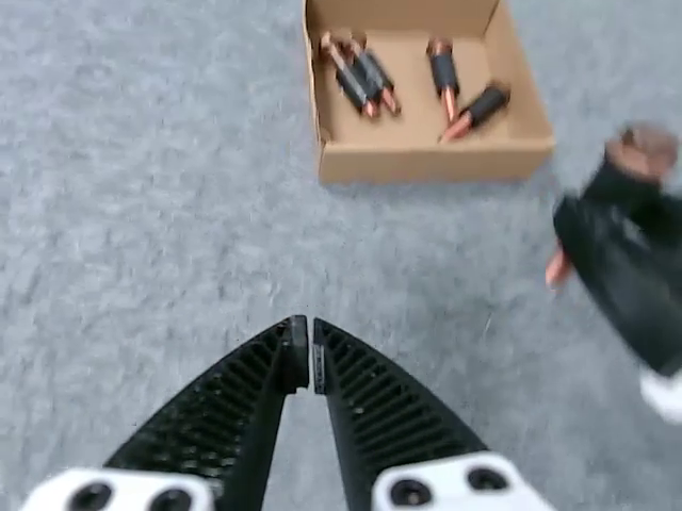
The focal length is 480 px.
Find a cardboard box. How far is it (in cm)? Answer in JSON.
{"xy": [389, 149], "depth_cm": 29.4}
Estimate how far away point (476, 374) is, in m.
0.272
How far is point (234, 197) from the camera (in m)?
0.319
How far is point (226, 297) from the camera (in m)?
0.290
